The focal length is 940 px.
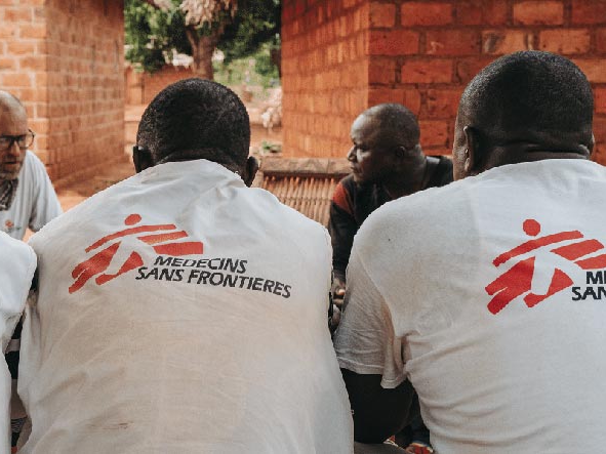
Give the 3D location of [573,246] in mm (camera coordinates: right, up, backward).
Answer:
(457, -33, -1654)

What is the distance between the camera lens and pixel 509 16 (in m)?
6.16

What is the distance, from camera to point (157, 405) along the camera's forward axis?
155 centimetres

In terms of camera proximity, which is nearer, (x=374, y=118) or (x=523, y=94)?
(x=523, y=94)

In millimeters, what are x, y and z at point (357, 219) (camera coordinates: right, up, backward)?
(222, 30, -3931)

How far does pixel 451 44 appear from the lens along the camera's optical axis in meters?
6.15

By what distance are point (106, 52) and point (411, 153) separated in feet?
36.1

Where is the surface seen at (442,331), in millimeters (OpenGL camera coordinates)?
(242, -183, -1677)

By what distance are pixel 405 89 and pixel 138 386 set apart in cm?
486

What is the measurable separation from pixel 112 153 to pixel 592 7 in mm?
9987

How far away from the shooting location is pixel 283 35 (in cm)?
1027

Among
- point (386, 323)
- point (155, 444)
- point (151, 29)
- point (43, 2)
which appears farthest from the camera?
point (151, 29)

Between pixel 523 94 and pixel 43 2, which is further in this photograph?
pixel 43 2

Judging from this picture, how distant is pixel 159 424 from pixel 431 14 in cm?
499

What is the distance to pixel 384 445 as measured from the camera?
6.68 ft

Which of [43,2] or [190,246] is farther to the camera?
[43,2]

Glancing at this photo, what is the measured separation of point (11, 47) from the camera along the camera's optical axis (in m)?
10.5

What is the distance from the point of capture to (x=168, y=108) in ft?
6.32

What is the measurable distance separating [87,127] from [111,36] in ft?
6.77

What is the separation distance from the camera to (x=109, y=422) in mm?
1558

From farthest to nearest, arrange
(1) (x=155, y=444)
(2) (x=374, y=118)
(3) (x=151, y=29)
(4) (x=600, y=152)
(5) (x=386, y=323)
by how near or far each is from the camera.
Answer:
(3) (x=151, y=29) > (4) (x=600, y=152) > (2) (x=374, y=118) > (5) (x=386, y=323) > (1) (x=155, y=444)

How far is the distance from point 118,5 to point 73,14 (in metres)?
2.78

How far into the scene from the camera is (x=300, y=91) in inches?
364
